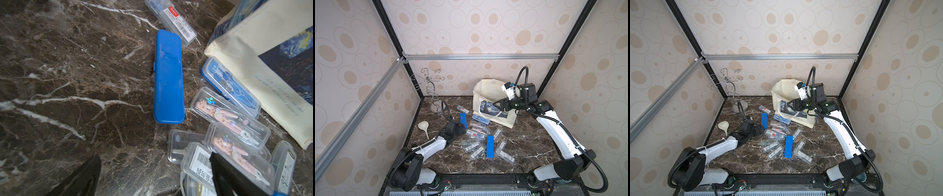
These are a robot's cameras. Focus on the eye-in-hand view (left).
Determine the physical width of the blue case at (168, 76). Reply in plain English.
Close to 0.052 metres.
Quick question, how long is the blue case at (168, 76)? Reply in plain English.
Roughly 0.158 metres at its longest.
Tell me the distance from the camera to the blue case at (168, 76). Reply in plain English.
Roughly 0.186 metres from the viewpoint.
